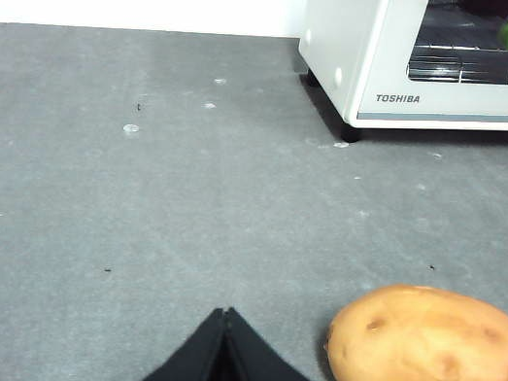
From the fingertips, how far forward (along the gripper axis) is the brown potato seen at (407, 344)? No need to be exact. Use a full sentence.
Depth-wise, along the approach, the brown potato seen at (407, 344) lies in front of the fingers by 5 centimeters.
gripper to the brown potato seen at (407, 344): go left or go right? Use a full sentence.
The brown potato seen at (407, 344) lies to the gripper's right.
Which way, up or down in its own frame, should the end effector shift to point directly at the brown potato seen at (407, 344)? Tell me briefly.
Move down.
